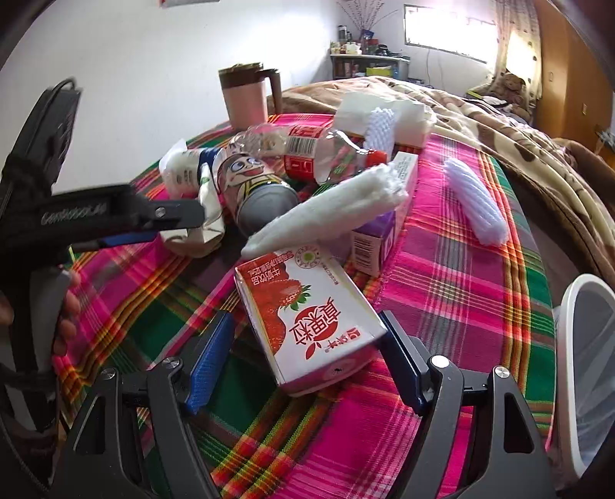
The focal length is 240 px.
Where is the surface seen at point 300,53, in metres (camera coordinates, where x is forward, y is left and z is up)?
(1.416, 0.009, 1.651)

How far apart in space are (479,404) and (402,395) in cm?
3.2

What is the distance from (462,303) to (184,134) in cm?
140.4

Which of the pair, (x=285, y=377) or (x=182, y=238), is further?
(x=182, y=238)

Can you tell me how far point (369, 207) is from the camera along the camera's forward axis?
0.105m

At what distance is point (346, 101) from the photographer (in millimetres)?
295

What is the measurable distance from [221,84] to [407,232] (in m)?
0.404

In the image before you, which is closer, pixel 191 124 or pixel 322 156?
pixel 322 156

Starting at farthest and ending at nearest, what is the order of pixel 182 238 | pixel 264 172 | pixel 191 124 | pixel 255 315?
pixel 191 124 → pixel 264 172 → pixel 182 238 → pixel 255 315

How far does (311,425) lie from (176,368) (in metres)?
0.071

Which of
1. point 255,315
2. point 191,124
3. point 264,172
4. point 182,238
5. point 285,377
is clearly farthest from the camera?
point 191,124

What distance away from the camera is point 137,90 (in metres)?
0.718

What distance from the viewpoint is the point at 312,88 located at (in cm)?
67.5

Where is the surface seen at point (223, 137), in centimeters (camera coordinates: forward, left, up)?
(37.8, 14.3, 21.5)

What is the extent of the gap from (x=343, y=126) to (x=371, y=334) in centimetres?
29.6

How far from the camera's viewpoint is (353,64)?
5.710ft

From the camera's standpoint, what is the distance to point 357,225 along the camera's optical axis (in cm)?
11.4

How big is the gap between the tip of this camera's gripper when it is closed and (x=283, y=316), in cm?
2.9

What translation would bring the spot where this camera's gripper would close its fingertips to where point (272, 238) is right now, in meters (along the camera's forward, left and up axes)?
(0.003, 0.017, 0.046)

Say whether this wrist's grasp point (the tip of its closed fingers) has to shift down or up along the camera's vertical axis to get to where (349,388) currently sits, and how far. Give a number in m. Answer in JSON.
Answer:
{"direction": "down", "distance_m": 0.031}

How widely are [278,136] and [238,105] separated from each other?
0.231 m

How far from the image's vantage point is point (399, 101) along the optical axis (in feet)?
0.876

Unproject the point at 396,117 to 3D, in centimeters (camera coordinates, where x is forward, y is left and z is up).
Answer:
(25.9, -12.6, 18.3)

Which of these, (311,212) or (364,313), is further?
(311,212)

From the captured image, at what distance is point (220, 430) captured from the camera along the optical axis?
9.3cm

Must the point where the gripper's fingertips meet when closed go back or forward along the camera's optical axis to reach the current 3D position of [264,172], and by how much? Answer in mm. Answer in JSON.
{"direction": "forward", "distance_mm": 39}

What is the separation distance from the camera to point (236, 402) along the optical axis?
10.5 cm
